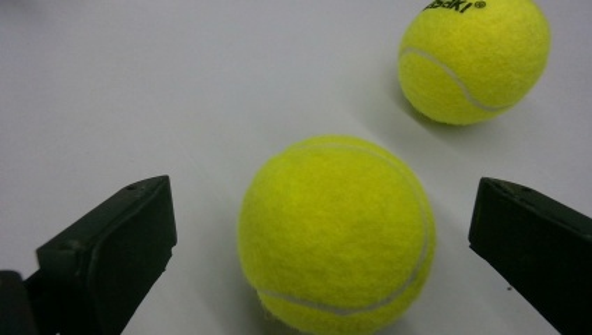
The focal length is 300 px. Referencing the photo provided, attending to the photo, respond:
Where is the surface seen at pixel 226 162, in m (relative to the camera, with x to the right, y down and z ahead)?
(-0.035, -0.002, 0.157)

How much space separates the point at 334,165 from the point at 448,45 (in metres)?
0.089

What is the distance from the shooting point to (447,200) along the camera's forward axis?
5.93 inches

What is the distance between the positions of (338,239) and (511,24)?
11.8cm

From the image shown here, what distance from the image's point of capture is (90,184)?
0.486ft

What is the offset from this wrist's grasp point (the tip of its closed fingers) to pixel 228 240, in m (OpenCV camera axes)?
(-0.039, 0.027, 0.025)

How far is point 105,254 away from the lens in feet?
0.190

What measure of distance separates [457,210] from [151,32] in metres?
0.216

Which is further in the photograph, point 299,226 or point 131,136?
point 131,136

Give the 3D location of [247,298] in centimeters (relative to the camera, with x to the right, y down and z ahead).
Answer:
(-2.0, 5.4, 12.6)

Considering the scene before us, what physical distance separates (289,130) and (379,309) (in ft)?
0.352

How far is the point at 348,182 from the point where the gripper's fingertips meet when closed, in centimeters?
3.2

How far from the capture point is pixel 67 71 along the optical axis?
0.184 m

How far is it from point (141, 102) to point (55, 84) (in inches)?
2.19

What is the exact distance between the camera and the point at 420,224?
3.35 inches

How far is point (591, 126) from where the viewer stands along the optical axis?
177mm

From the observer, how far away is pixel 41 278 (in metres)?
0.053

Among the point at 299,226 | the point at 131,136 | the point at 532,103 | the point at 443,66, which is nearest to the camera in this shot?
the point at 299,226

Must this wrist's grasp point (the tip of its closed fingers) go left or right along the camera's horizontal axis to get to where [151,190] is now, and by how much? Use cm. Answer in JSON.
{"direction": "left", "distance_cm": 4.6}

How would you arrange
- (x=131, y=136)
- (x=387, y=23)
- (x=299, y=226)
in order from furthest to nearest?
1. (x=387, y=23)
2. (x=131, y=136)
3. (x=299, y=226)

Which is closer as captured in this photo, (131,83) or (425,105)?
(425,105)

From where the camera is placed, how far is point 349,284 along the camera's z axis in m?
0.076

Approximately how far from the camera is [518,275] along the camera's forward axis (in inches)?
2.97

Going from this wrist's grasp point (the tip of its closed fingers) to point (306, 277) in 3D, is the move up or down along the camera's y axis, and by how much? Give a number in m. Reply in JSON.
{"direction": "down", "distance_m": 0.022}

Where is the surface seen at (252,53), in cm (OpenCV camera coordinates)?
(-2.8, -7.3, 19.6)

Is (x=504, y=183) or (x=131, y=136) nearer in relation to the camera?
(x=504, y=183)

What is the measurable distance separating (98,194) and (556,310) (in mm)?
173
